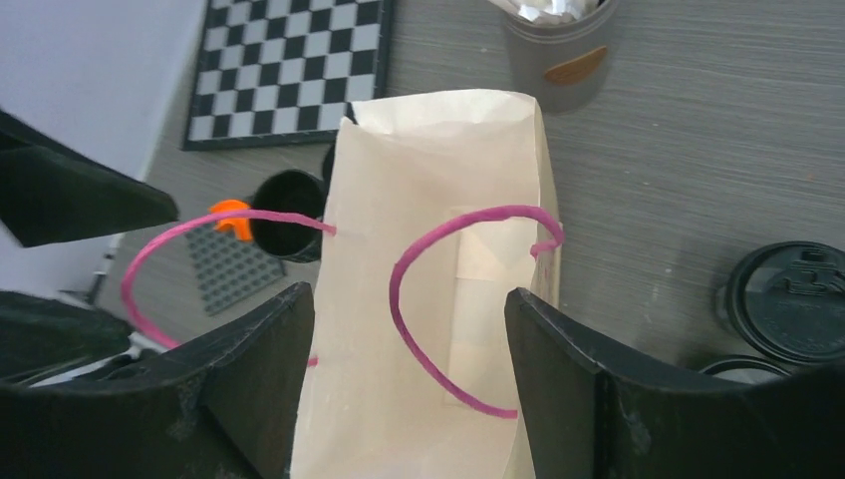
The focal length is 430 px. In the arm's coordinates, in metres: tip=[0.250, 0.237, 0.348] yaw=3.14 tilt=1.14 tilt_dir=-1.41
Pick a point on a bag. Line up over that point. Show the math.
Bag: pixel (441, 154)
Going straight down, the gripper lands at: (516, 332)
Error right in the image ≈ -0.013 m
Error up in the image ≈ 0.100 m
Image right, in the arm's axes = (cos(yaw), sin(yaw)) = (cos(3.14), sin(3.14)) = (-1.000, 0.002)
Image up, in the arm's axes = (-sin(yaw), cos(yaw)) = (-0.002, -1.000)
Move = error right × image right + error up × image up = -0.013 × (-1.000, 0.002) + 0.100 × (-0.002, -1.000) = (0.013, -0.100) m
New position = tip + move = (0.250, 0.237) + (0.013, -0.100) = (0.263, 0.137) m
Distance to move = √(0.013² + (-0.100)²) = 0.101 m
Lined up before moving (within 0.02 m)? 0.101 ≥ 0.02, so no
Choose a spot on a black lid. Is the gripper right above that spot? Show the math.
Black lid: pixel (784, 303)
Going straight down, the gripper lands at: (516, 332)
Error right in the image ≈ 0.201 m
Error up in the image ≈ 0.012 m
Image right, in the arm's axes = (cos(yaw), sin(yaw)) = (cos(3.14), sin(3.14)) = (-1.000, 0.002)
Image up, in the arm's axes = (-sin(yaw), cos(yaw)) = (-0.002, -1.000)
Move = error right × image right + error up × image up = 0.201 × (-1.000, 0.002) + 0.012 × (-0.002, -1.000) = (-0.201, -0.012) m
New position = tip + move = (0.250, 0.237) + (-0.201, -0.012) = (0.049, 0.225) m
Distance to move = √((-0.201)² + (-0.012)²) = 0.201 m
Lined up (within 0.02 m)? 0.201 ≥ 0.02, so no
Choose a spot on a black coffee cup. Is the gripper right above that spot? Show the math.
Black coffee cup: pixel (291, 192)
Going straight down, the gripper lands at: (516, 332)
Error right in the image ≈ -0.213 m
Error up in the image ≈ 0.146 m
Image right, in the arm's axes = (cos(yaw), sin(yaw)) = (cos(3.14), sin(3.14)) = (-1.000, 0.002)
Image up, in the arm's axes = (-sin(yaw), cos(yaw)) = (-0.002, -1.000)
Move = error right × image right + error up × image up = -0.213 × (-1.000, 0.002) + 0.146 × (-0.002, -1.000) = (0.213, -0.146) m
New position = tip + move = (0.250, 0.237) + (0.213, -0.146) = (0.463, 0.091) m
Distance to move = √(0.213² + (-0.146)²) = 0.258 m
Lined up (within 0.02 m)? 0.258 ≥ 0.02, so no
